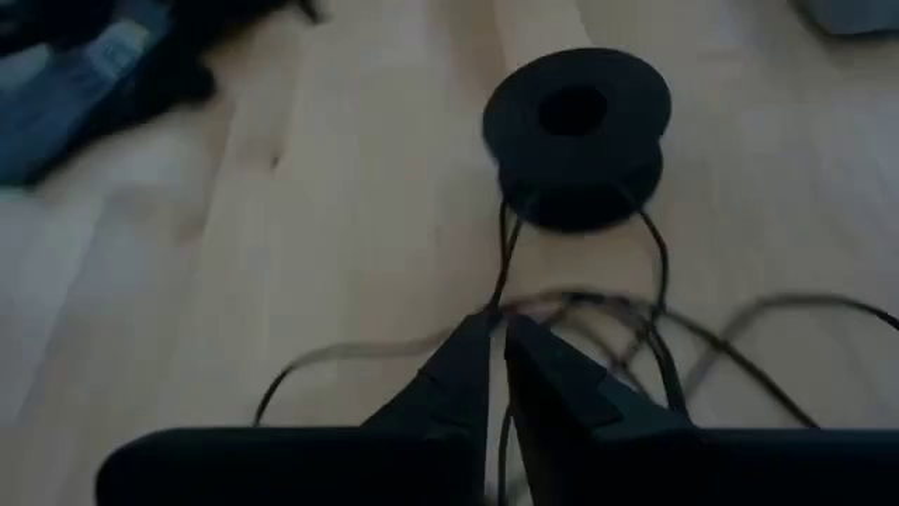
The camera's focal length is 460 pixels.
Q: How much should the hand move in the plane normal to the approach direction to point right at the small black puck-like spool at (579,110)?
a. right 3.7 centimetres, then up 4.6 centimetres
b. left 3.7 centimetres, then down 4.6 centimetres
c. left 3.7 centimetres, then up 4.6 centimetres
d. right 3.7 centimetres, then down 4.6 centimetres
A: a.
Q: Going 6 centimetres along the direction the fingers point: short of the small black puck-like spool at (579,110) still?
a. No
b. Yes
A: b.
